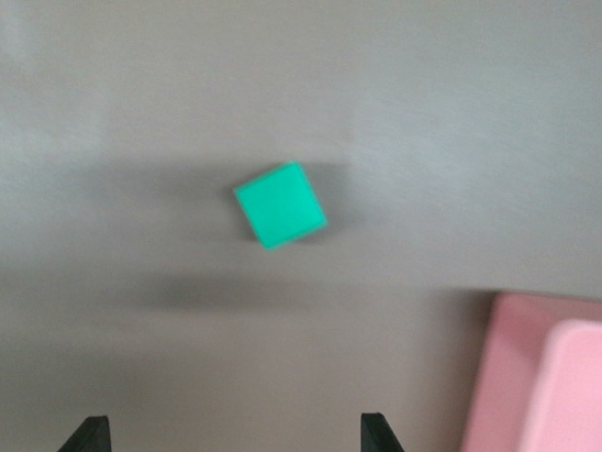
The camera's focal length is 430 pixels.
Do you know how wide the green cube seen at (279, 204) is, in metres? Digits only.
0.050
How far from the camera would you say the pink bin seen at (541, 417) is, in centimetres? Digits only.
26.3
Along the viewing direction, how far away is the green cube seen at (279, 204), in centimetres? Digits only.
30.0
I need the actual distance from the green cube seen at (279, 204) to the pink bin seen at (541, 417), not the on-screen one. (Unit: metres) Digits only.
0.216
